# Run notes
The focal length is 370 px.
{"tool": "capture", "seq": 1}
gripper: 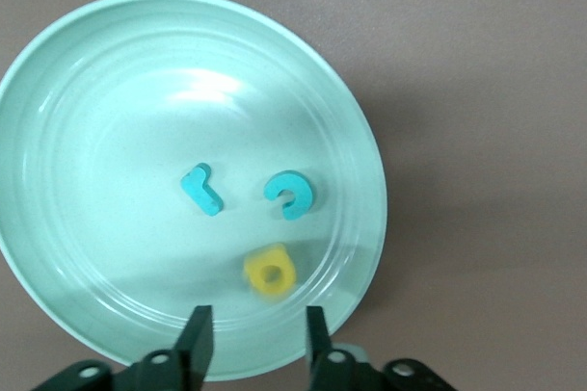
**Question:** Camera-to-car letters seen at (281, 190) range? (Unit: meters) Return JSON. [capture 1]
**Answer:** {"estimate_m": 0.186}

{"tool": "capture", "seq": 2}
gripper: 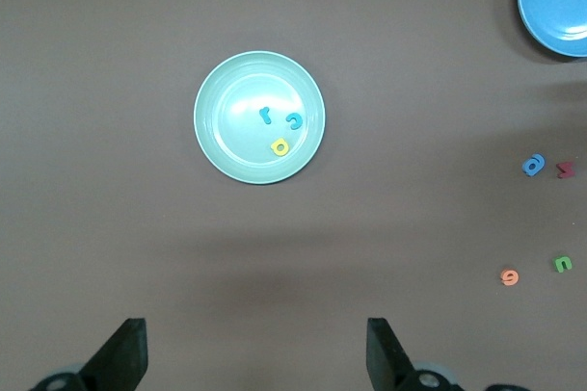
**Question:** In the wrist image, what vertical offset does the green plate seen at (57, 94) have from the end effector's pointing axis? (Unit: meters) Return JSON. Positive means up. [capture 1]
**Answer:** {"up_m": 0.104}

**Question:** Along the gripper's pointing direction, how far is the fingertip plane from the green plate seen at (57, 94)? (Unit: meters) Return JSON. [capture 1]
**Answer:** {"estimate_m": 0.022}

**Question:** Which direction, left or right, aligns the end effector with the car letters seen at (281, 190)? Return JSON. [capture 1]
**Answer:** {"estimate": "right"}

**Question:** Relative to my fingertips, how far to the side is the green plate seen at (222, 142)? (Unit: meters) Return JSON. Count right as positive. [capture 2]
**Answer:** {"right_m": -0.083}

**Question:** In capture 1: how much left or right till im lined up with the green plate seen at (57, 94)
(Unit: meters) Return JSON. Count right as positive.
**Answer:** {"right_m": -0.097}

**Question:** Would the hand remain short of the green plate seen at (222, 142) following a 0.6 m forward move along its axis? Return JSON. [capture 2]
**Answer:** {"estimate": false}

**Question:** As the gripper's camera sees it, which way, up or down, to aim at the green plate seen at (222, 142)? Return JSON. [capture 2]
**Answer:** {"estimate": "up"}

